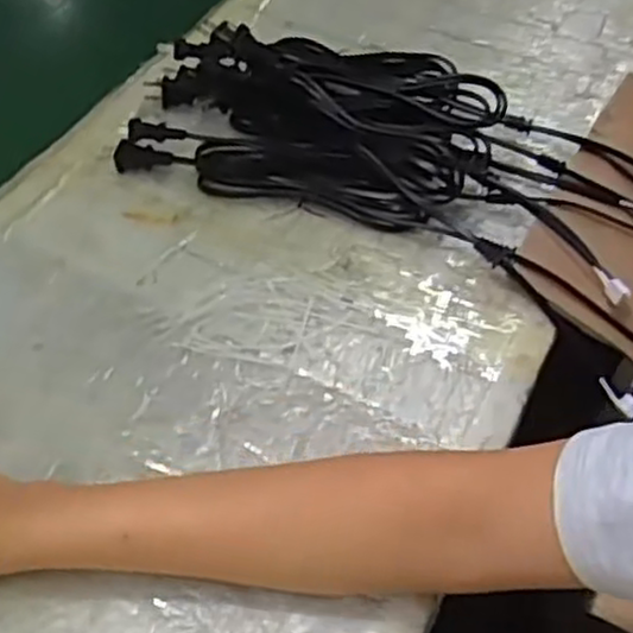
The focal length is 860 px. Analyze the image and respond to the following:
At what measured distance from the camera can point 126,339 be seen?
57.8 cm

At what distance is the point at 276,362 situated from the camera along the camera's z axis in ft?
1.88

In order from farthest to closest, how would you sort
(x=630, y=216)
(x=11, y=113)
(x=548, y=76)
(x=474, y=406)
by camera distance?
(x=11, y=113)
(x=548, y=76)
(x=630, y=216)
(x=474, y=406)

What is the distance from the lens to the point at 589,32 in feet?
2.85

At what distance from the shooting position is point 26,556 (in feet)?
1.45

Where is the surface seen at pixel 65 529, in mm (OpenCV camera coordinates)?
(-126, 107, 443)

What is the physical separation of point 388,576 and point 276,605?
0.225ft

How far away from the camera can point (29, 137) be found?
4.351 feet

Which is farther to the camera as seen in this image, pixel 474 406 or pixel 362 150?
pixel 362 150

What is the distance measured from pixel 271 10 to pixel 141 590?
57.5 cm

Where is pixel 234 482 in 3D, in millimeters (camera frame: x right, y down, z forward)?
(-43, 87, 456)

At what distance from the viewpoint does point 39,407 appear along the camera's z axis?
21.24 inches

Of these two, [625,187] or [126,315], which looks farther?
[625,187]

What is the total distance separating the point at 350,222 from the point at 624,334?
0.710ft

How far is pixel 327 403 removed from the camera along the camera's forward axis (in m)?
0.56

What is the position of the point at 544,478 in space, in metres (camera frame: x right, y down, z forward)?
(0.109, 0.077, 0.412)

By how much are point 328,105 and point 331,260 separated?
126 millimetres

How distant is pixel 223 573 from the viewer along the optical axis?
45.4 cm

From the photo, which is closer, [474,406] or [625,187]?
[474,406]

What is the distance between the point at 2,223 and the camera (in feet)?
2.08

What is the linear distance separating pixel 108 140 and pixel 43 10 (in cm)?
65.1

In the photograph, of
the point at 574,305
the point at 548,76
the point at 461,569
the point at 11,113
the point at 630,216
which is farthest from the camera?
the point at 11,113

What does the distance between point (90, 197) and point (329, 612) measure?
0.35 meters
